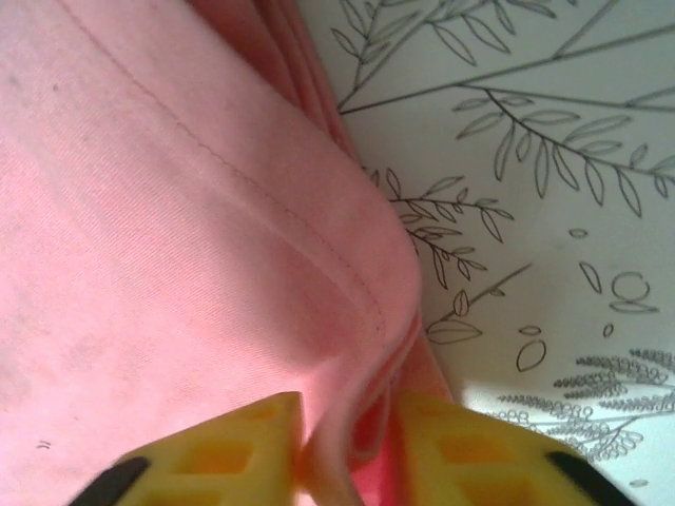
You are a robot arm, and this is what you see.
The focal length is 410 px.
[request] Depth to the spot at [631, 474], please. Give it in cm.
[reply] 8.9 centimetres, roughly.
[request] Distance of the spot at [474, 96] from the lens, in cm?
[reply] Somewhere near 7.4 centimetres.
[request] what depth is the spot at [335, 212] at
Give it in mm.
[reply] Around 86 millimetres.
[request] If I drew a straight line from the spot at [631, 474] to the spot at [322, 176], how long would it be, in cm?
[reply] About 9.3 centimetres, straight-line.
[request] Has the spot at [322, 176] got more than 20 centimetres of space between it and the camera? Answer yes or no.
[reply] No
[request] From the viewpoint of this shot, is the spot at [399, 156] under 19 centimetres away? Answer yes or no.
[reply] Yes
